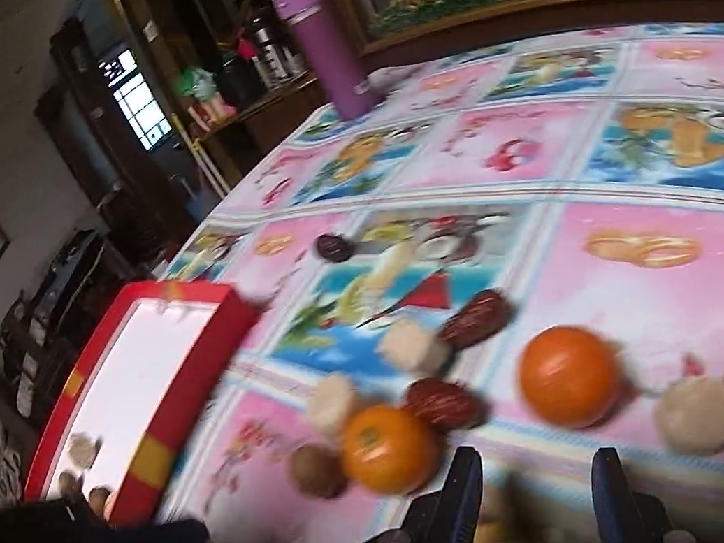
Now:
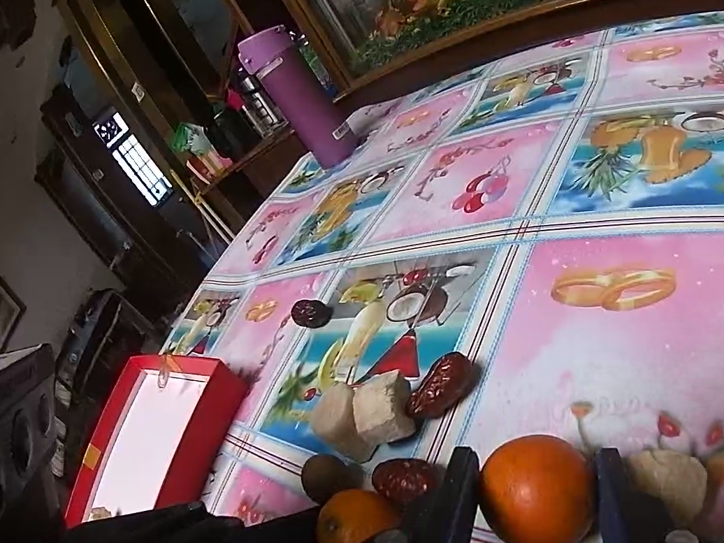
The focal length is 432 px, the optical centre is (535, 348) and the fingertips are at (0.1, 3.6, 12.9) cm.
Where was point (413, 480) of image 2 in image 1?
[448, 400]
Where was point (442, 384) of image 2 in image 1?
[479, 315]
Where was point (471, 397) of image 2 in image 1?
[505, 330]
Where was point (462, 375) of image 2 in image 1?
[499, 310]
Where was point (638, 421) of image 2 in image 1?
[665, 360]
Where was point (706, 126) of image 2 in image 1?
out of view
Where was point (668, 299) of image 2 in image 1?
[692, 263]
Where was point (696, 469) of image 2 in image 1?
[723, 398]
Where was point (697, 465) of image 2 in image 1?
out of view
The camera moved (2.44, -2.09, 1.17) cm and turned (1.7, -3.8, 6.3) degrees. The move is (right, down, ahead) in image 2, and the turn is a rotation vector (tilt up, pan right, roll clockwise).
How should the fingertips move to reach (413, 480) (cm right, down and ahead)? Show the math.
Same point in image 1: (448, 400)
Lens distortion: too large to triangulate
Estimated depth ≈ 13.8 cm
Right of the camera ≈ -4.2 cm
Down from the camera ≈ 4.5 cm
Offset = (right, down, depth) - fingertips = (-4.2, 4.5, 13.8) - (0.1, 3.6, 12.9) = (-4.3, 0.9, 0.9) cm
Between the fingers? maybe
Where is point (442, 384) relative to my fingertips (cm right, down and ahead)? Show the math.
Same point in image 1: (479, 315)
Lens distortion: small
With the camera's turn undone = (479, 315) rotated by (-1.7, 3.8, -6.3) degrees = (505, 333)
Shift in x = 505 - 442 = 63 px
Pixels from centre = 505 - 535 = -30 px
Depth = (focal length × move right - pixels from centre × move ahead) / shift = (432 × 2.44 - (-30) × 1.17) / 63 = (1054.08 - (-35.1)) / 63 = 1089.18 / 63 = 17.3 cm
Right of the camera = (x - centre x) × depth / focal length = (442 - 535) × 17.3 / 432 = -3.7 cm
Down from the camera = (y - centre y) × depth / focal length = (384 - 348) × 17.3 / 432 = 1.4 cm
Offset = (right, down, depth) - fingertips = (-3.7, 1.4, 17.3) - (0.1, 3.6, 12.9) = (-3.8, -2.2, 4.4) cm
Between the fingers? no
